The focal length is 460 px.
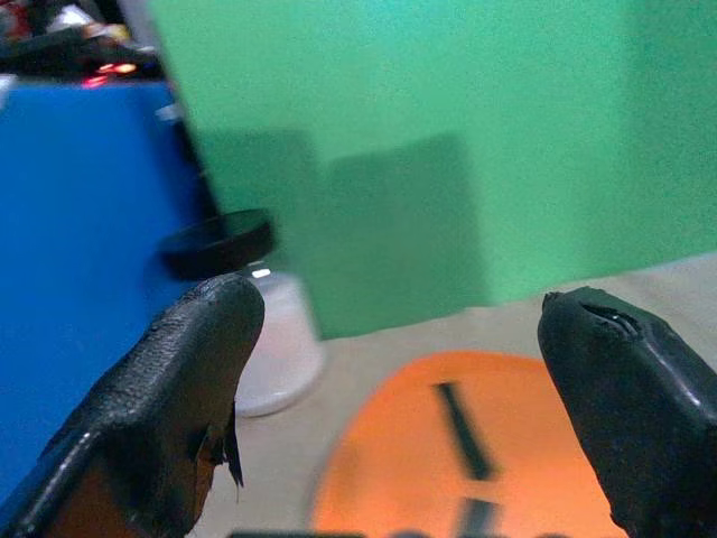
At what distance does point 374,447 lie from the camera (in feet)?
1.058

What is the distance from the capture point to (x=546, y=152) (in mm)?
419

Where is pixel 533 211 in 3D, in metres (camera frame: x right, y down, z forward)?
(0.165, -0.060, 0.440)

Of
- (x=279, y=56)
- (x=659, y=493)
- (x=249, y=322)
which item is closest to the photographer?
(x=659, y=493)

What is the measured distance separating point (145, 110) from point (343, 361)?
303 millimetres

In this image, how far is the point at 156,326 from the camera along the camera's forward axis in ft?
0.244

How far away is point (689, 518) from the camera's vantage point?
61 millimetres

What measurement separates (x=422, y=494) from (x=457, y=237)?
243 mm

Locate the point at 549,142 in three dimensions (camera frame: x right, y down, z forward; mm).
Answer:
(170, -120, 416)

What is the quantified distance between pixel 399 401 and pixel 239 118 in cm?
27.5

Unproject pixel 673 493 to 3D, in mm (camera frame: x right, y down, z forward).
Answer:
(43, 30, 63)

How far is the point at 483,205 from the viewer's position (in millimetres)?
435

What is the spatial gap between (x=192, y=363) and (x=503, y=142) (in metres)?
0.400

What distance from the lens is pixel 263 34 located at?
1.212 ft

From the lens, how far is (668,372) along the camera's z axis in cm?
6.6

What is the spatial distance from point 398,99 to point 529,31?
0.122m

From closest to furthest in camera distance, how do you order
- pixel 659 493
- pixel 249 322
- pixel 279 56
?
pixel 659 493 → pixel 249 322 → pixel 279 56

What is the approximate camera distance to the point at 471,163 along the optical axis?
41.9 centimetres

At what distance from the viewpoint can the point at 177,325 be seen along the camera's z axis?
74 mm

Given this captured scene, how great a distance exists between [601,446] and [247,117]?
0.384m

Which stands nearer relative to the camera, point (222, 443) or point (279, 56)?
point (222, 443)

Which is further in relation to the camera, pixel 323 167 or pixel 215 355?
pixel 323 167

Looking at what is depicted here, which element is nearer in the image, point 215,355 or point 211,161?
point 215,355
